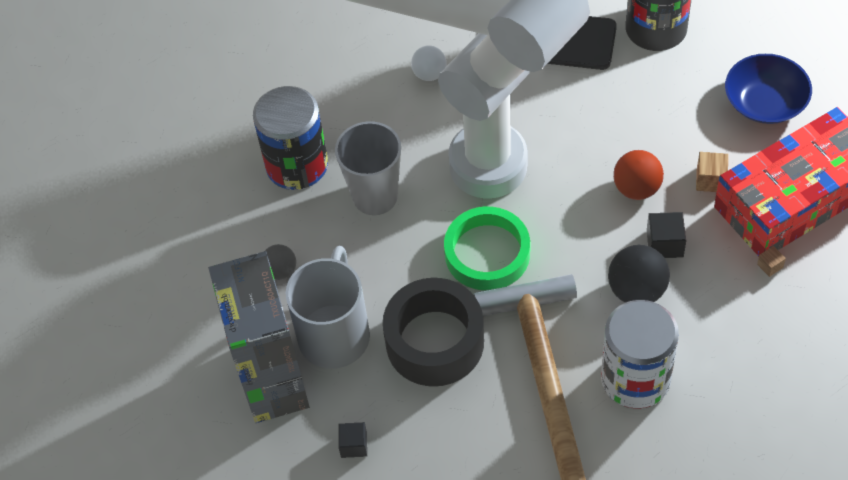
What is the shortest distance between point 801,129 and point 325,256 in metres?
0.55

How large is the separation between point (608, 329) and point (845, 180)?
34.1 cm

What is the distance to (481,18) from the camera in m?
1.53

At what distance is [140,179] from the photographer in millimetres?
1836

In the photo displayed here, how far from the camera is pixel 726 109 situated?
184.2cm

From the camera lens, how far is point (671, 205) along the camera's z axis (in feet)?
5.83

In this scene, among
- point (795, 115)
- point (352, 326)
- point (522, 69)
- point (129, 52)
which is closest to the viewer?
point (522, 69)

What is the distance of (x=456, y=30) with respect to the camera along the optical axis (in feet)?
6.33

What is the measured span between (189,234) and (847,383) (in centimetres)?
74.9

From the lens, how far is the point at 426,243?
5.798 feet

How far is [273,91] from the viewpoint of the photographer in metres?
1.75

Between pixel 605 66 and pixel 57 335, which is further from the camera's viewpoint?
pixel 605 66

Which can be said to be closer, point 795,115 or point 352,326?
point 352,326

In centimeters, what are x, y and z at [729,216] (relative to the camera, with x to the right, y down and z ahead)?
(34.3, -2.6, 174.7)

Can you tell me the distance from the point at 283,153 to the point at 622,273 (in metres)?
0.40

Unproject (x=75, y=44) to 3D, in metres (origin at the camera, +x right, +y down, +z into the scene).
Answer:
(-0.437, -0.245, 1.951)

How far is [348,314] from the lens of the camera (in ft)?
5.28
